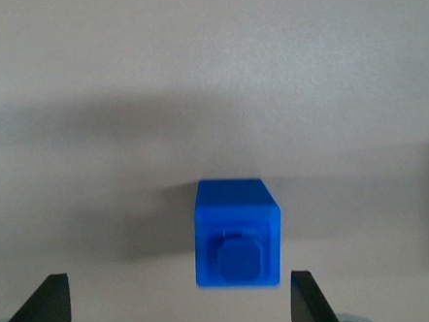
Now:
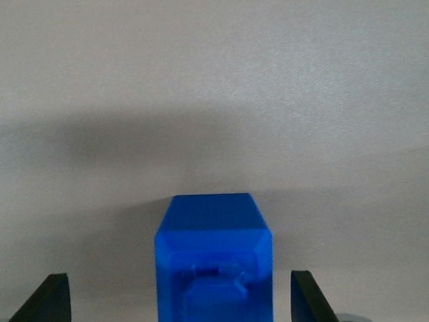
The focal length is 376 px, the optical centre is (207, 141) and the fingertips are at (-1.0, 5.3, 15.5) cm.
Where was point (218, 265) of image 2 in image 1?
[241, 231]
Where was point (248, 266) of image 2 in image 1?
[264, 232]
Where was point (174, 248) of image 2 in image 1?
[209, 218]
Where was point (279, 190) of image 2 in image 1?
[284, 177]
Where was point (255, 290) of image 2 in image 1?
[268, 248]
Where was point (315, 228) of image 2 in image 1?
[313, 207]
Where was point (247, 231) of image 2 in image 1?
[262, 208]
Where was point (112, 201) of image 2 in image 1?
[149, 182]
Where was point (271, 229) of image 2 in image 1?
[280, 206]
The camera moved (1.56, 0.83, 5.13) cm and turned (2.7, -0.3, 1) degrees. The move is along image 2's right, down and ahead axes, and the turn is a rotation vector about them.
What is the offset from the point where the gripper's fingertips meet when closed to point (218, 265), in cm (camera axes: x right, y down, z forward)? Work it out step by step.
Same point in image 1: (241, 231)
Lens distortion: small
Corrected for the turn = (241, 231) rotated by (-2.7, 0.3, -1) degrees = (245, 249)
Disparity in x = 245 − 218 = 27 px
Pixels from centre = 245 − 207 = 38 px
Depth = (focal length × move right − pixels from centre × move ahead) ÷ disparity = (376 × 1.56 − 38 × 5.13) ÷ 27 = (586.56 − 194.94) ÷ 27 = 391.62 ÷ 27 = 14.5 cm
Right of the camera = (x − centre x) × depth ÷ focal length = (218 − 207) × 14.5 ÷ 376 = 0.4 cm
Down from the camera = (y − centre y) × depth ÷ focal length = (265 − 141) × 14.5 ÷ 376 = 4.8 cm
Offset = (right, down, depth) − fingertips = (0.4, 4.8, 14.5) − (-1.0, 5.3, 15.5) = (1.4, -0.5, -1.0) cm
Between the fingers? yes
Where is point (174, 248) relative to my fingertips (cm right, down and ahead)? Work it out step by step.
Same point in image 1: (209, 218)
Lens distortion: small
Corrected for the turn = (209, 218) rotated by (-2.7, 0.3, -1) degrees = (213, 237)
Disparity in x = 213 − 174 = 39 px
Pixels from centre = 213 − 207 = 6 px
Depth = (focal length × move right − pixels from centre × move ahead) ÷ disparity = (376 × 1.56 − 6 × 5.13) ÷ 39 = (586.56 − 30.78) ÷ 39 = 555.78 ÷ 39 = 14.3 cm
Right of the camera = (x − centre x) × depth ÷ focal length = (174 − 207) × 14.3 ÷ 376 = -1.3 cm
Down from the camera = (y − centre y) × depth ÷ focal length = (248 − 141) × 14.3 ÷ 376 = 4.1 cm
Offset = (right, down, depth) − fingertips = (-1.3, 4.1, 14.3) − (-1.0, 5.3, 15.5) = (-0.3, -1.2, -1.2) cm
Between the fingers? maybe
